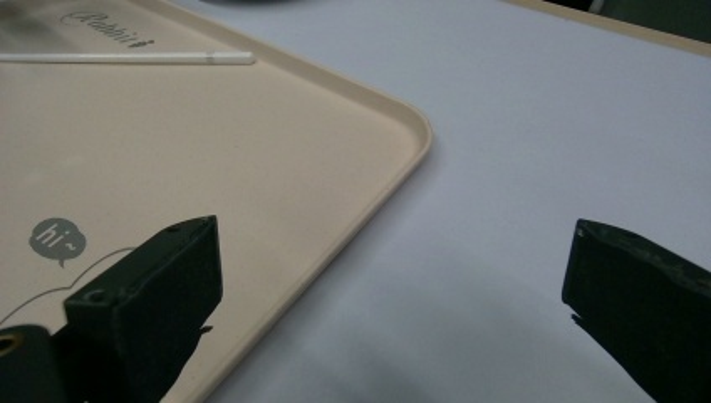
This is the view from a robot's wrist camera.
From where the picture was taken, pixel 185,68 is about 27.1 cm away.
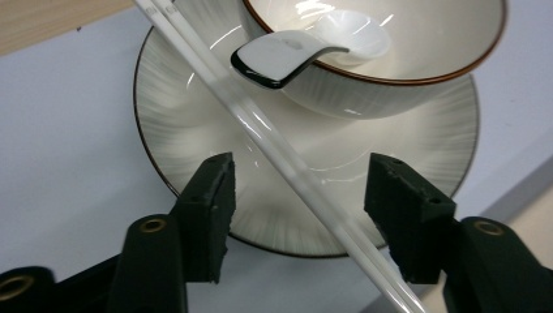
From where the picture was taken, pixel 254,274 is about 14.4 cm away.
